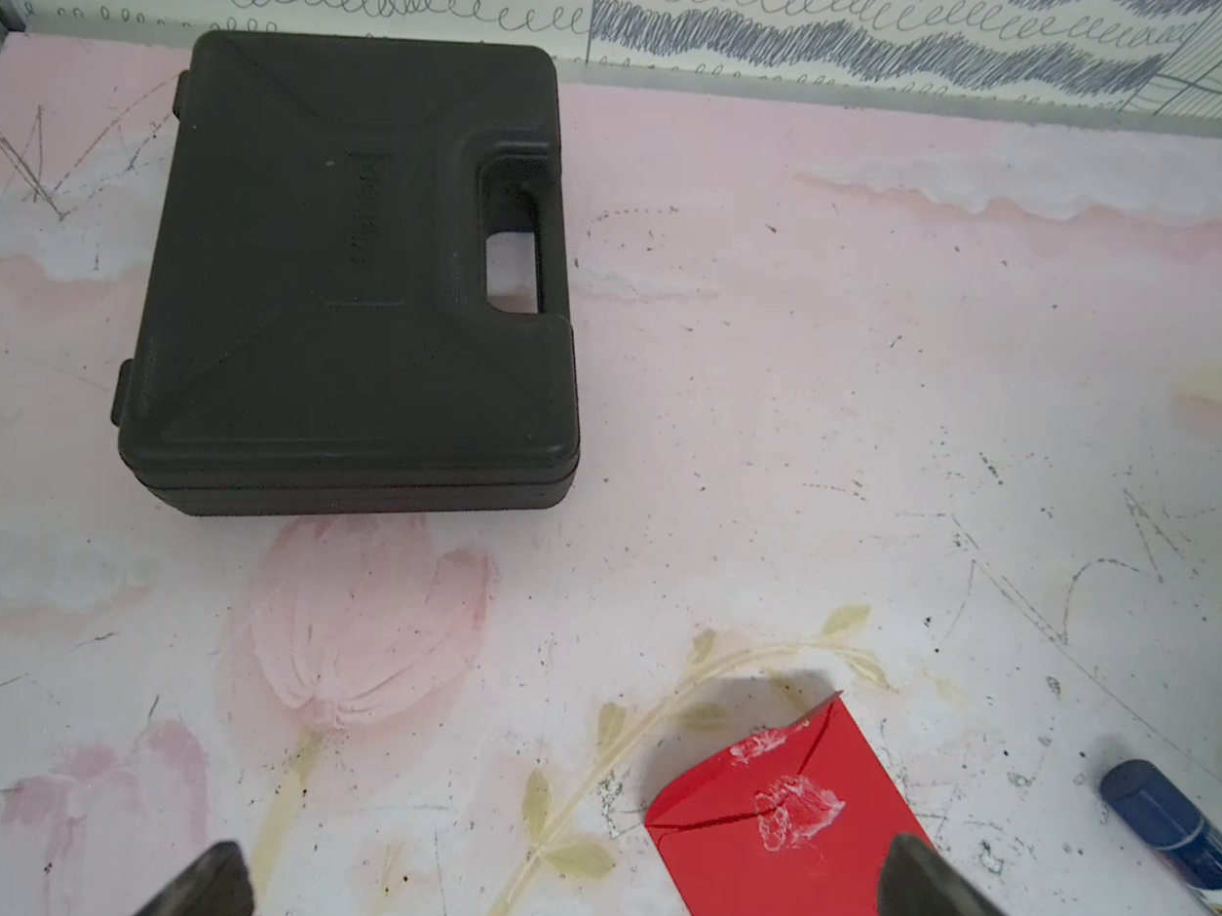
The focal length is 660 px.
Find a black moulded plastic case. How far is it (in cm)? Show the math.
Pixel: (350, 270)
Edges: (150, 273), (566, 273)
Size in pixels = 566 - 150 = 416 px
True size: about 18.4 cm
Distance = focal length * true size / size in pixels = 660 * 18.4 / 416 = 29.2 cm
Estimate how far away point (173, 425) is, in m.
0.258
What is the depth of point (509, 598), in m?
0.314
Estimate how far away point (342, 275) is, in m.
0.288
